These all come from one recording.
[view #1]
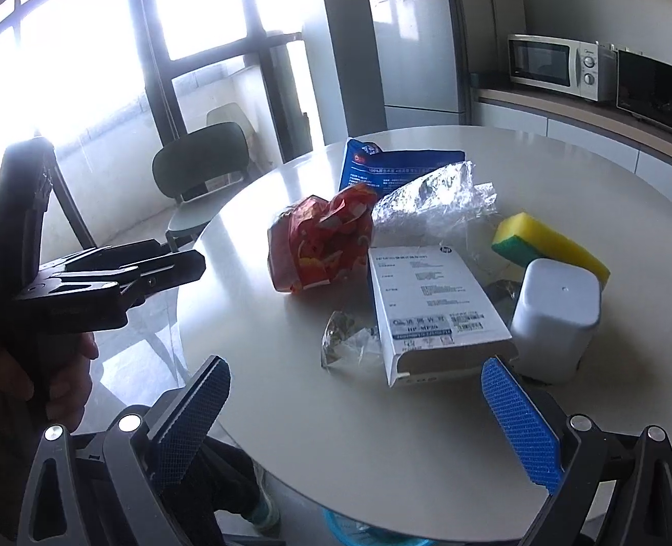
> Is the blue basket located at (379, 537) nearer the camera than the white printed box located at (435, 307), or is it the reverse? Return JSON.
{"value": "white printed box"}
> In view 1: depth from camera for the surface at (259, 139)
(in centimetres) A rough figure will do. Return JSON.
{"value_cm": 243}
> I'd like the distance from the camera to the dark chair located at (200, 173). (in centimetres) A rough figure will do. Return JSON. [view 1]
{"value_cm": 141}
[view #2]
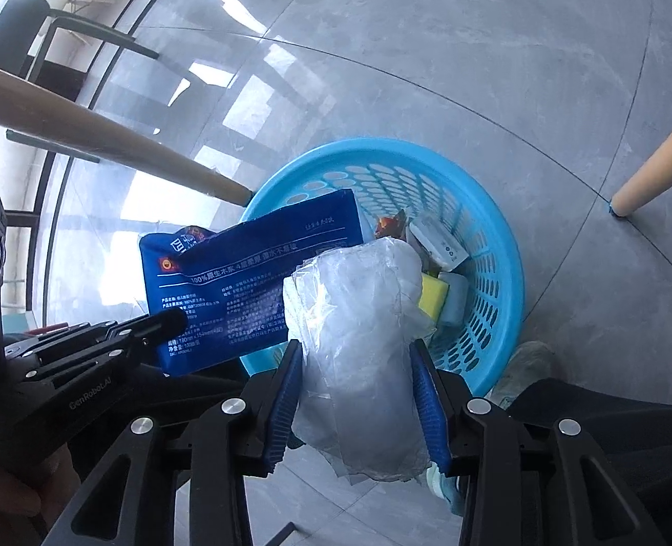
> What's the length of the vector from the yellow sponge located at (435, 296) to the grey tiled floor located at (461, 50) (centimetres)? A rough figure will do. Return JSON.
{"value_cm": 45}
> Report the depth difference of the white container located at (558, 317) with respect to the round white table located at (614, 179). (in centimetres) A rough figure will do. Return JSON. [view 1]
{"value_cm": -23}
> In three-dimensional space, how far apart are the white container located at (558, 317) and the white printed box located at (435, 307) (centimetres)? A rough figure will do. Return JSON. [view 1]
{"value_cm": 8}
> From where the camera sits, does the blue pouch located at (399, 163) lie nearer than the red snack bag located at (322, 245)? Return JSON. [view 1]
{"value": false}
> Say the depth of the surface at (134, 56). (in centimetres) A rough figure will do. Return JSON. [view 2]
{"value_cm": 86}
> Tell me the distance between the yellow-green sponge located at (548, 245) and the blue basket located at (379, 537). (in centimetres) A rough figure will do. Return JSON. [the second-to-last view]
{"value_cm": 78}
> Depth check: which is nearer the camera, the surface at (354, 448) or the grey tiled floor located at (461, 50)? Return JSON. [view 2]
{"value": "surface at (354, 448)"}
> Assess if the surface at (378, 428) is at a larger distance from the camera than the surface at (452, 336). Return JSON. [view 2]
{"value": false}
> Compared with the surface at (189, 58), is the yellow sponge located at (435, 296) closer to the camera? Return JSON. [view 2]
{"value": true}
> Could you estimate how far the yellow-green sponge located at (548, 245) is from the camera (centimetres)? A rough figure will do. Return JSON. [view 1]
{"value_cm": 18}
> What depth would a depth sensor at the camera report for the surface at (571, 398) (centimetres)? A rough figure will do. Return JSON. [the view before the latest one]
{"value_cm": 16}
